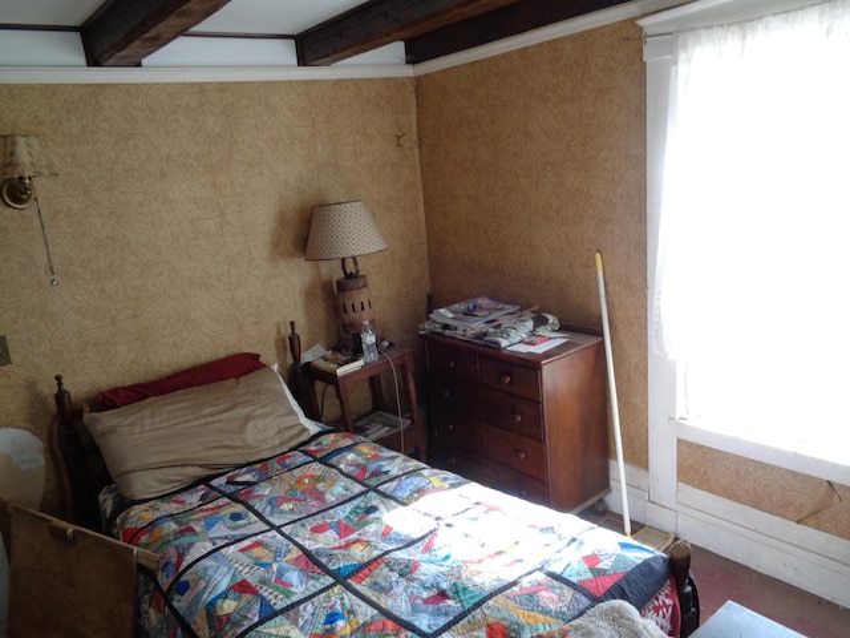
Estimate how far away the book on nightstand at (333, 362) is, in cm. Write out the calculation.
Opposite edges: (313, 359), (360, 368)
Real size: about 22.1 cm
Apparent size = sqrt((360 - 313)^2 + (368 - 359)^2) = 48 px
Focal length: about 620 px
Distance = focal length * real size / apparent size = 620 * 22.1 / 48 = 285.5 cm
